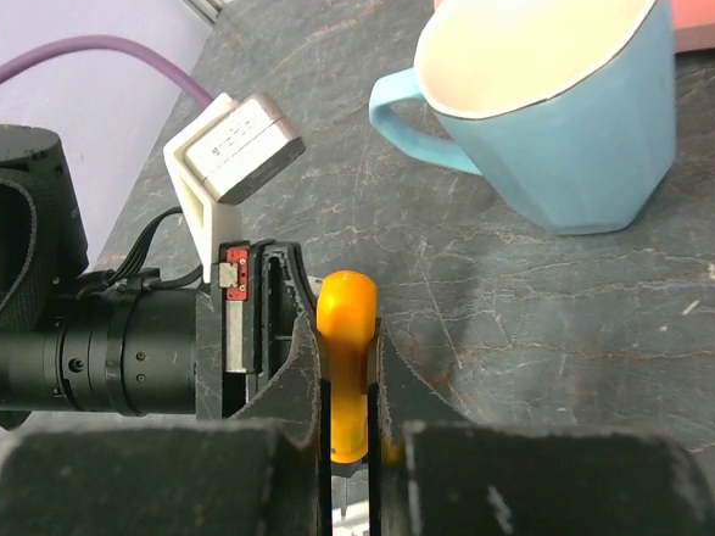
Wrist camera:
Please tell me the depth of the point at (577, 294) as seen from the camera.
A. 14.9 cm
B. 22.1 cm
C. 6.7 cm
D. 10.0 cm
B.
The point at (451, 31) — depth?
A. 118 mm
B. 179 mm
B.
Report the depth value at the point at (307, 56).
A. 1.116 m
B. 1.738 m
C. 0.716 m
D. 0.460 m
D.
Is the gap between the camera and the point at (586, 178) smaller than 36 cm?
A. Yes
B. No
A.
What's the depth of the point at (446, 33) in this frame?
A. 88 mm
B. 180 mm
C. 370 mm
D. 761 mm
B.
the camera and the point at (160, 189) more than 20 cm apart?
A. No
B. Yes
B.
